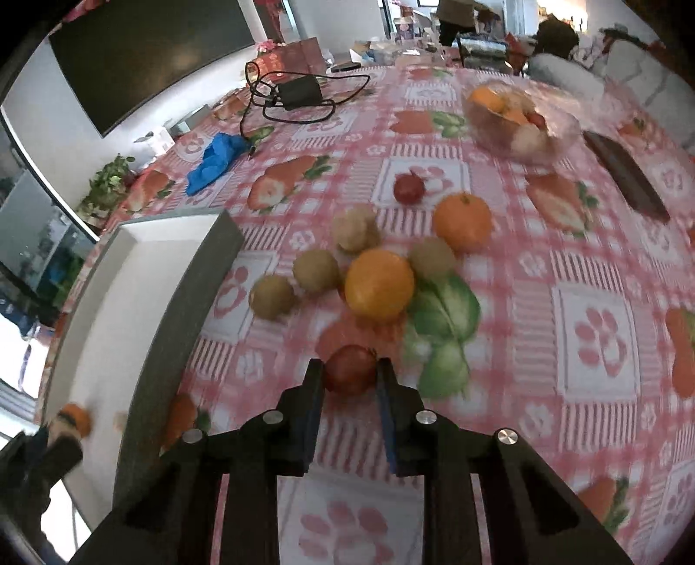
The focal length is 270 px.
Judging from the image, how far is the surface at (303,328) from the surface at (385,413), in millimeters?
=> 75 mm
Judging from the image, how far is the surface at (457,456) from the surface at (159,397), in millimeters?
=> 166 mm
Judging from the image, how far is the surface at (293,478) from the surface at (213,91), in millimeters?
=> 2649 mm
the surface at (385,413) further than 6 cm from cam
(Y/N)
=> Y
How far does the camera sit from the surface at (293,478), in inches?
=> 4.3 in
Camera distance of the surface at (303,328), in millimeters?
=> 151 mm
